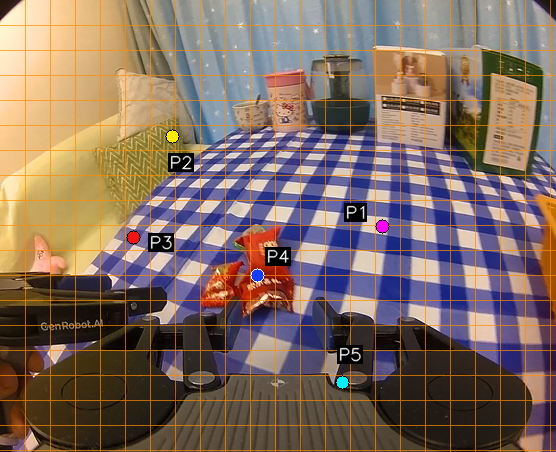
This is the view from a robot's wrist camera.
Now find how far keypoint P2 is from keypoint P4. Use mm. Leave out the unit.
1045

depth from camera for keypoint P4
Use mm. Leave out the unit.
221

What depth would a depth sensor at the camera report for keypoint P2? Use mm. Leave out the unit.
1026

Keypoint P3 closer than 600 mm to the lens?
Yes

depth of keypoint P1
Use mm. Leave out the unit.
261

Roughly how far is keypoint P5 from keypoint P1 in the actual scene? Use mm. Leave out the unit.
231

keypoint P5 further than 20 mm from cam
Yes

